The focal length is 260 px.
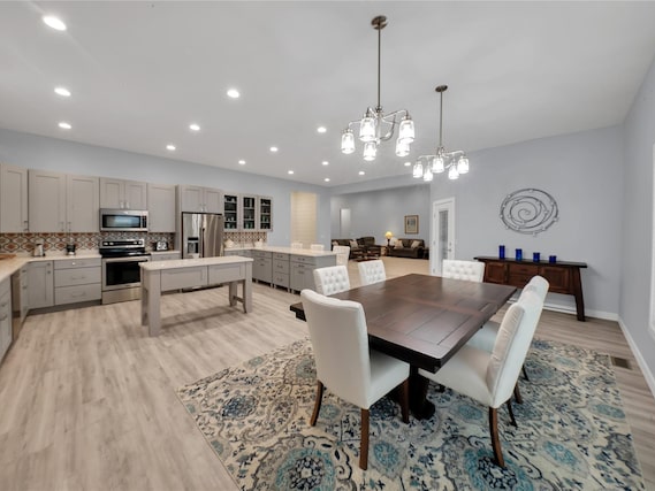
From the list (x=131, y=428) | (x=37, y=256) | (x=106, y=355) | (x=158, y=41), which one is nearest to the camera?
(x=131, y=428)

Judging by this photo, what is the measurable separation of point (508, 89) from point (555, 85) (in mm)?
455

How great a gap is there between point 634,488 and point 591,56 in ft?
10.4

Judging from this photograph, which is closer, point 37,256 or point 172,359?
point 172,359

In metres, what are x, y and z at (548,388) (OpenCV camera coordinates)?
(1.87, 1.22, 2.39)

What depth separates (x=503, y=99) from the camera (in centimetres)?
321

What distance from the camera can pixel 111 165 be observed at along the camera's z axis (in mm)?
4700

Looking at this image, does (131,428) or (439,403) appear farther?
(439,403)

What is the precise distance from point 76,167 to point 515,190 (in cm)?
776

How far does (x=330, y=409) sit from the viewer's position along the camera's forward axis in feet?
6.55

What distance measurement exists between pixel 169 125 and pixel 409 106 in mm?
3353

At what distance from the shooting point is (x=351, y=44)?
2.17 metres

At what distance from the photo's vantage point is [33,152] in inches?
156

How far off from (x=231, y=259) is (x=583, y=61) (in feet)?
14.6

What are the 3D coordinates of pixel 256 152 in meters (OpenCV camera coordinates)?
(-1.44, -1.84, 5.10)

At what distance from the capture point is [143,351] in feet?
9.10

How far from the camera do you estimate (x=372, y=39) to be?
212 centimetres

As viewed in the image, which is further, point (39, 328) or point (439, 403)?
point (39, 328)

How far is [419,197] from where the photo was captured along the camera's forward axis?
12186 mm

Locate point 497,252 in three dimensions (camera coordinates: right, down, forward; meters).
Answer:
(3.13, 0.13, 5.13)

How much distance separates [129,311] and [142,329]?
3.29 feet

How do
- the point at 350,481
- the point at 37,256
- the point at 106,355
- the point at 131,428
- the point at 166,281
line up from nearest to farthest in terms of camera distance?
the point at 350,481
the point at 131,428
the point at 106,355
the point at 166,281
the point at 37,256

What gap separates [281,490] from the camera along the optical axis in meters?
1.36
